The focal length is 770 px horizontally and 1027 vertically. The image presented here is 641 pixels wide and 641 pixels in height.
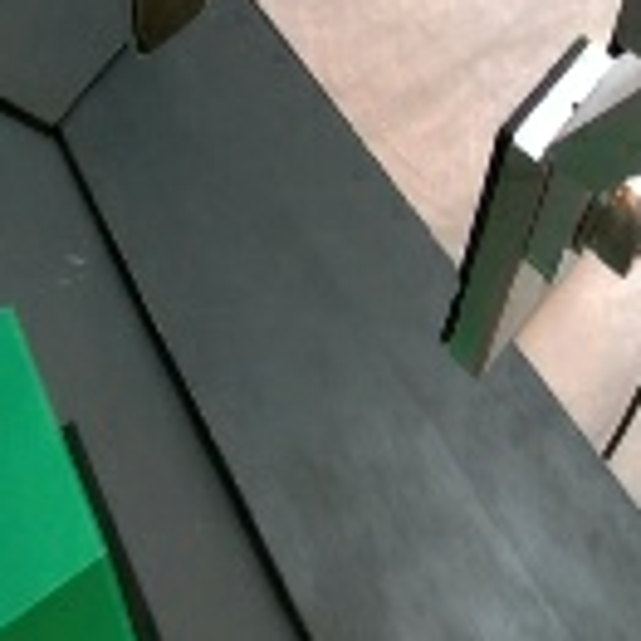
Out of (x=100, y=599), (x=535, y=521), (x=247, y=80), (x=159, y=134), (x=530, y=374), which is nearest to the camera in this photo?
(x=100, y=599)

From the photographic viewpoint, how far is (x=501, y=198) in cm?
11.2

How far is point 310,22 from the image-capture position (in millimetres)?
680

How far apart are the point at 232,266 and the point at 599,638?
272 millimetres

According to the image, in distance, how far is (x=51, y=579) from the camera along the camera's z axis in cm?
16.1

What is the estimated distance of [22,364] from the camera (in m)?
0.185

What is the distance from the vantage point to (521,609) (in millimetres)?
418

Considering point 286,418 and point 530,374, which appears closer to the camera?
point 286,418

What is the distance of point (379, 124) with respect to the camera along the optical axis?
65.4cm

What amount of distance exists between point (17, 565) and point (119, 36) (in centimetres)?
49.4

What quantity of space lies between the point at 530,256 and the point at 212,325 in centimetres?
38.3

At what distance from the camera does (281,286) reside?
50.5cm

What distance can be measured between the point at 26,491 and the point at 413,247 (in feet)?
1.290

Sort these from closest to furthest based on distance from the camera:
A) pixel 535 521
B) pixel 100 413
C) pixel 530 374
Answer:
pixel 100 413, pixel 535 521, pixel 530 374

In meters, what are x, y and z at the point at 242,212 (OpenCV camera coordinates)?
(-0.055, -0.057, 0.533)

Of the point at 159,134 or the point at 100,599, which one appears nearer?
the point at 100,599

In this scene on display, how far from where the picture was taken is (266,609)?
1.306ft

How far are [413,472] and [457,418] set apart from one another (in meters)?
0.042

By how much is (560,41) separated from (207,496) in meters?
0.381

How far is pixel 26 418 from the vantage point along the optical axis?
0.585ft

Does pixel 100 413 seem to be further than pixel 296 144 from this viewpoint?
No

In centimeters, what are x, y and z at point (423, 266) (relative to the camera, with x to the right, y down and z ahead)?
(6.9, -2.8, 52.8)

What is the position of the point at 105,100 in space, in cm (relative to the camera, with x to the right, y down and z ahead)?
(-16.6, -12.7, 57.6)
